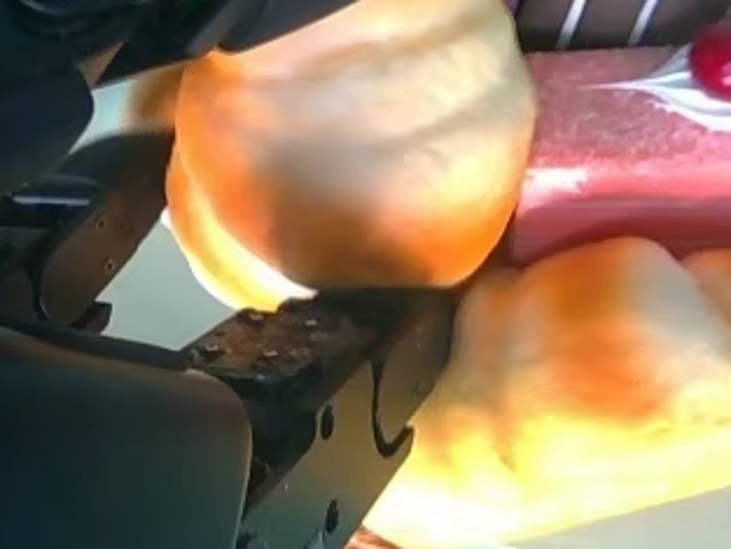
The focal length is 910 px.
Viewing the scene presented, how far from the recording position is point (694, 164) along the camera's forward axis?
0.130 metres

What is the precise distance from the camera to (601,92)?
0.434ft

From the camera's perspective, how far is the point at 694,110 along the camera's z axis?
0.132 meters

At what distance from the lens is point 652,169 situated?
0.419 feet

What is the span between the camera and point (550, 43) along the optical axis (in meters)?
0.144
